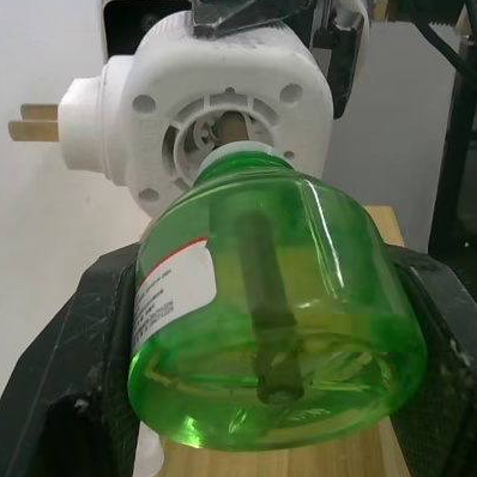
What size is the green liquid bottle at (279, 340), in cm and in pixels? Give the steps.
Real size ≈ 4.4 cm
Opposite edges: (271, 448), (292, 168)
Apparent size = √((292 - 271)² + (448 - 168)²) = 281 px
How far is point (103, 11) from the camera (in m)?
0.196
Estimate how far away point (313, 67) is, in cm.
11.7
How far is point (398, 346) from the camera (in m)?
0.063
